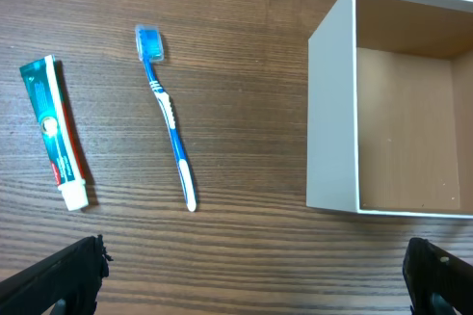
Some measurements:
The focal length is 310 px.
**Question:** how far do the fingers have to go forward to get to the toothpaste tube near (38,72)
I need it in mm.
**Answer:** Around 212 mm to go.

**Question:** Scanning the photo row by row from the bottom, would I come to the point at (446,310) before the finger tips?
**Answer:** Yes.

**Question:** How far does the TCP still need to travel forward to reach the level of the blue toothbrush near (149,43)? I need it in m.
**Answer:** 0.245 m ahead.

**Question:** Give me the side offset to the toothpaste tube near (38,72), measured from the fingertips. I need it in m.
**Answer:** 0.198 m left, approximately.

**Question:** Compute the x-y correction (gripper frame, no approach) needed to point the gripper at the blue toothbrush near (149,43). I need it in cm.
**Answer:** It's 10.2 cm left and 2.5 cm up in the gripper's frame.

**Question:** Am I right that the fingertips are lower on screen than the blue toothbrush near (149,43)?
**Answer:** Yes.

